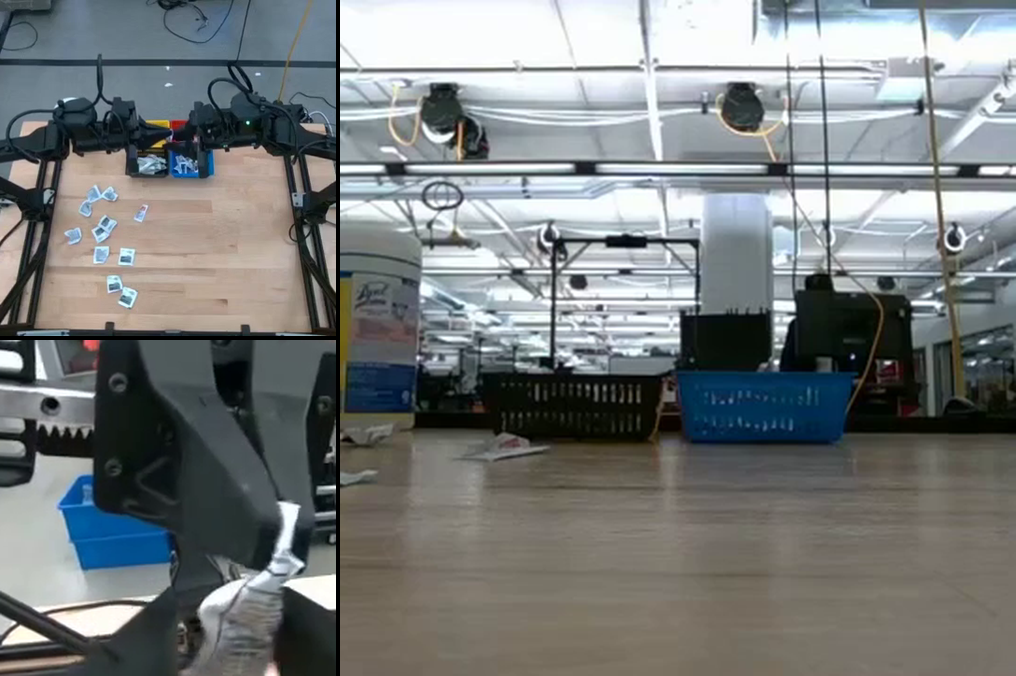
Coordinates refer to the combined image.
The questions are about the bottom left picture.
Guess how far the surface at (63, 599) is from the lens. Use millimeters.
The camera is 2286 mm from the surface at (63, 599).
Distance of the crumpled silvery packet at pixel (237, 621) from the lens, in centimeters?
I'd estimate 10.1 cm.
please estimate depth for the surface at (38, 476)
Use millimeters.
I'd estimate 4035 mm.
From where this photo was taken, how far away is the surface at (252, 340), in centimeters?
About 14.4 cm.
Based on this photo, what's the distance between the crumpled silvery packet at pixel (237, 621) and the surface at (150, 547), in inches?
approx 91.5 in
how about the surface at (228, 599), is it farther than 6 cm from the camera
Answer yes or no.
Yes.
